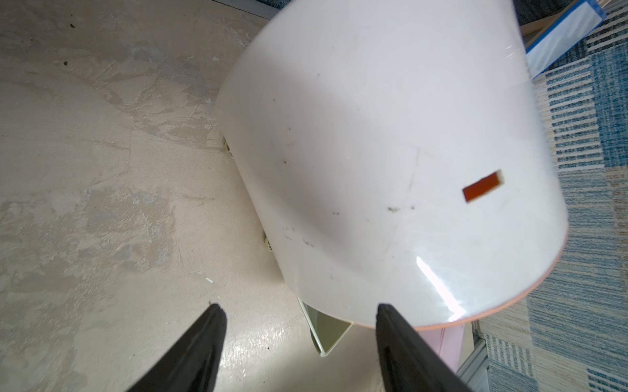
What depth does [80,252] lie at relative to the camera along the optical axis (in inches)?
7.44

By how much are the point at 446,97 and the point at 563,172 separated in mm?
643

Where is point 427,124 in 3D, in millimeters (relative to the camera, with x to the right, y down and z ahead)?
(51, -30, 101)

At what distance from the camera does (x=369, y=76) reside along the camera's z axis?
98 mm

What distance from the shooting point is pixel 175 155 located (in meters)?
0.237

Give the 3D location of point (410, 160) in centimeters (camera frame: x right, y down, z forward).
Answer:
(4.4, -1.5, 10.3)

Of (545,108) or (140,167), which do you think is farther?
(545,108)

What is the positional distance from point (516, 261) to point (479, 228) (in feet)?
0.087

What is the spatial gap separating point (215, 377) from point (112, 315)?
0.195m

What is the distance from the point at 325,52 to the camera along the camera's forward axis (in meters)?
0.098

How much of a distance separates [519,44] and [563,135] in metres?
0.587

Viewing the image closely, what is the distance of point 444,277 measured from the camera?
0.370 feet

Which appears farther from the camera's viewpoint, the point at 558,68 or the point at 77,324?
the point at 558,68

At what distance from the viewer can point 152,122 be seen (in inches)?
8.90

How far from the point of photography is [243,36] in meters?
0.292

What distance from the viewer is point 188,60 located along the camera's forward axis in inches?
9.82

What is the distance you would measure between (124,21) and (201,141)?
13.4cm

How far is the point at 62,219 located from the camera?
0.183 metres

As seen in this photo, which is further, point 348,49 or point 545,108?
point 545,108

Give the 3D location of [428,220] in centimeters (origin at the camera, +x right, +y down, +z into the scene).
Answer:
(5.4, 1.1, 10.8)

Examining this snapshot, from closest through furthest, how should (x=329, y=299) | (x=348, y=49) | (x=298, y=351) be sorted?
(x=348, y=49)
(x=329, y=299)
(x=298, y=351)

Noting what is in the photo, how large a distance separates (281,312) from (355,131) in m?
0.272

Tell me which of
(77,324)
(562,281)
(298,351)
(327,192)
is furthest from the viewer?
(562,281)
